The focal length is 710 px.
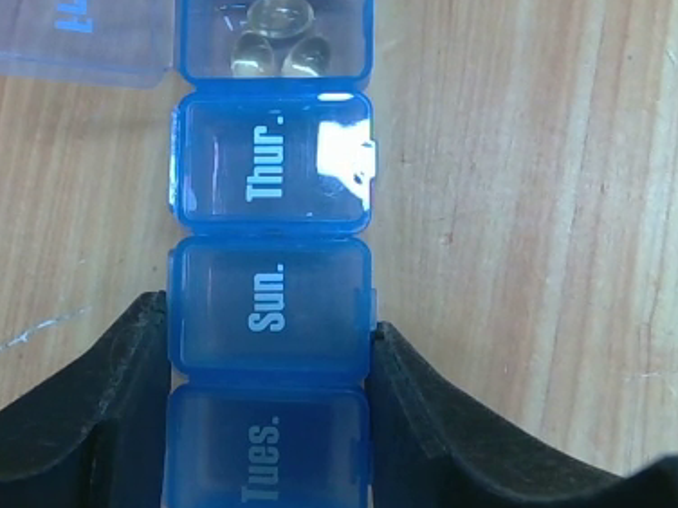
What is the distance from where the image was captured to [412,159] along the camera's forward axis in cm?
15.6

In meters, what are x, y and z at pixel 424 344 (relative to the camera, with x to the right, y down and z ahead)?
(0.018, 0.020, 0.155)

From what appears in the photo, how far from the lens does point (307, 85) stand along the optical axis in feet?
0.446

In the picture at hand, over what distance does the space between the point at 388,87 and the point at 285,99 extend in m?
0.032

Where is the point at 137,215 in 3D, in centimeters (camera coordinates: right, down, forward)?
(-4.6, -0.9, 16.0)

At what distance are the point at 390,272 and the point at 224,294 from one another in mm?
40

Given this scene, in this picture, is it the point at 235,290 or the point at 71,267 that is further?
the point at 71,267

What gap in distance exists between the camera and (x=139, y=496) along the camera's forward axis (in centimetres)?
7.5

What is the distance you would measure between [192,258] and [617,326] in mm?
90

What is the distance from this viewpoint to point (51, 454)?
0.071 metres

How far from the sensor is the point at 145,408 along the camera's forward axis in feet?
0.301

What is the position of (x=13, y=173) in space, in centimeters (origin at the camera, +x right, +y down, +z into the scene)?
(-7.8, -1.9, 16.2)

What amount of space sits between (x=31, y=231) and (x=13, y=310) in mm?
19

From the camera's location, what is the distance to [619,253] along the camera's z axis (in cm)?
15.3

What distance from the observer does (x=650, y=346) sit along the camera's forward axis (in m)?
0.152

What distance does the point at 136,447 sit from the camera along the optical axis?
0.078 metres

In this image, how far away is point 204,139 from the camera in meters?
0.135

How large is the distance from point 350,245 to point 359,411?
0.101 ft

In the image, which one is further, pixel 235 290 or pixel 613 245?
pixel 613 245

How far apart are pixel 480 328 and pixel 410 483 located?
7.4cm
